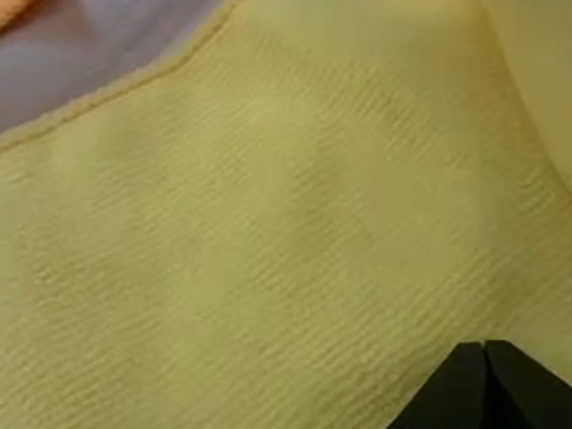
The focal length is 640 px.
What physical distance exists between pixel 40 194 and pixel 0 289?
2.1 centimetres

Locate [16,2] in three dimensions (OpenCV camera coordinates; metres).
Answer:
(-0.070, -0.056, 0.192)

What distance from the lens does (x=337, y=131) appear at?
133 mm

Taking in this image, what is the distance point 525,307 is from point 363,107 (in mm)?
54

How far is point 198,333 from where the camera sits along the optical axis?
11.7cm

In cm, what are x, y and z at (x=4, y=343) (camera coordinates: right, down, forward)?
(-4.9, 2.3, 12.6)

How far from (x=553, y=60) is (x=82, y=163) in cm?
9.8

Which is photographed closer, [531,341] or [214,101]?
[531,341]

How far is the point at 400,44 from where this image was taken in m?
0.141

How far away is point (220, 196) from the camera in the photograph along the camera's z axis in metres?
0.132

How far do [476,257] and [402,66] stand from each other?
0.048 metres

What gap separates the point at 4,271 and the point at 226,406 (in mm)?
54

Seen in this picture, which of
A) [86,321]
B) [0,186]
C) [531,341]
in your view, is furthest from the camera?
[0,186]

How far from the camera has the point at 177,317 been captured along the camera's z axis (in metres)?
0.120

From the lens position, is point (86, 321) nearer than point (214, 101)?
Yes

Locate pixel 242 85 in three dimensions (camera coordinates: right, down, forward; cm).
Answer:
(-0.9, -2.8, 14.7)

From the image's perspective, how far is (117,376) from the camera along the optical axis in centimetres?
11.7

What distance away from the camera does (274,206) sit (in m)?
0.128

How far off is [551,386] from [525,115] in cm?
6.5

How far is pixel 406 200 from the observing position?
12.1 cm

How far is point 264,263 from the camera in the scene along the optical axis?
0.398 feet

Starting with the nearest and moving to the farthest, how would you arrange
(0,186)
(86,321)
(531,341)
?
(531,341) < (86,321) < (0,186)

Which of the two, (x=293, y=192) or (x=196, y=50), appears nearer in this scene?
(x=293, y=192)
